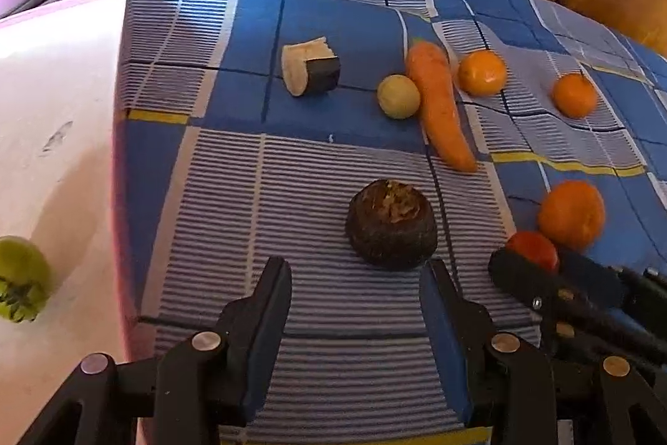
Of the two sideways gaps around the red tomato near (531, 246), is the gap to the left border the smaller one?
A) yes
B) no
B) no
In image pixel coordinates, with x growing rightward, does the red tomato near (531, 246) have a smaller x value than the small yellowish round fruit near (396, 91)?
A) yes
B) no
B) no
